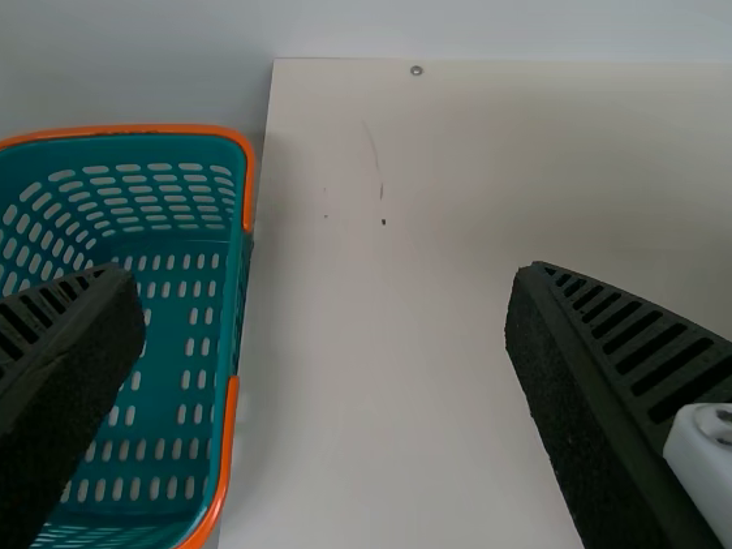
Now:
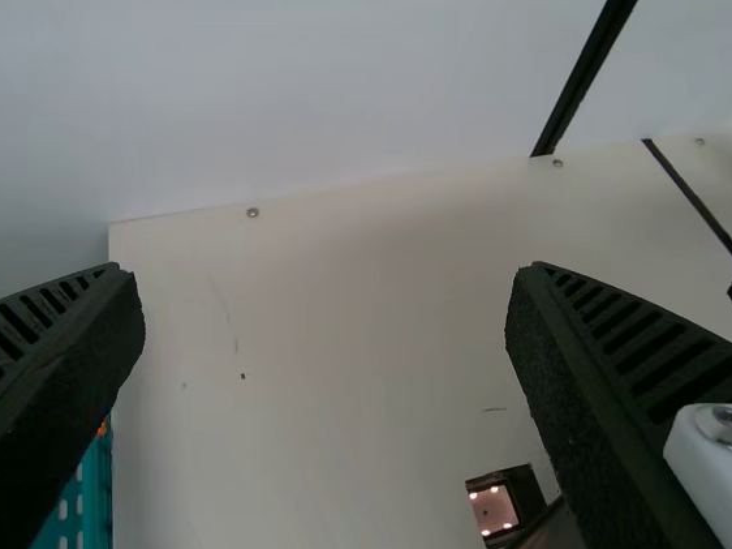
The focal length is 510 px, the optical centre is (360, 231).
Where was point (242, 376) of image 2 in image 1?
[383, 221]
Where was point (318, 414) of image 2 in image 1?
[454, 274]
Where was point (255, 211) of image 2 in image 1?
[419, 70]
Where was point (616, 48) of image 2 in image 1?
out of view
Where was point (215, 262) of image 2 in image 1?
[371, 112]
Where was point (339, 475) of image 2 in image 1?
[466, 335]
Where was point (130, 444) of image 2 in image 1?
[268, 257]
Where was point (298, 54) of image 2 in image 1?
out of view
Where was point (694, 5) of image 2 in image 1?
out of view
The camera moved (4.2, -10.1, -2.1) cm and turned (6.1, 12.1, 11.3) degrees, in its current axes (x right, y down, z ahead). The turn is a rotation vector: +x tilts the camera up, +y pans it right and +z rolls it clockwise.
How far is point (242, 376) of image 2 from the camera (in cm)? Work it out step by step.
Match in image 1: (383, 221)
Lens distortion: small
Corrected for the turn = (383, 221) rotated by (-6.1, -12.1, -11.3) degrees = (278, 282)
Shift in y = 282 − 376 = -94 px
Pixels from centre = 282 − 231 = 51 px
Depth = (focal length × move down − pixels from centre × move ahead) / shift = (510 × (-10.1) − 51 × (-2.1)) / (-94) = (-5151 − (-107.1)) / (-94) = -5043.9 / (-94) = 53.7 cm
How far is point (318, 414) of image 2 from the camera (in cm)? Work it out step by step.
Match in image 1: (454, 274)
Lens distortion: small
Corrected for the turn = (454, 274) rotated by (-6.1, -12.1, -11.3) degrees = (358, 319)
Shift in y = 319 − 414 = -95 px
Pixels from centre = 319 − 231 = 88 px
Depth = (focal length × move down − pixels from centre × move ahead) / shift = (510 × (-10.1) − 88 × (-2.1)) / (-95) = (-5151 − (-184.8)) / (-95) = -4966.2 / (-95) = 52.3 cm
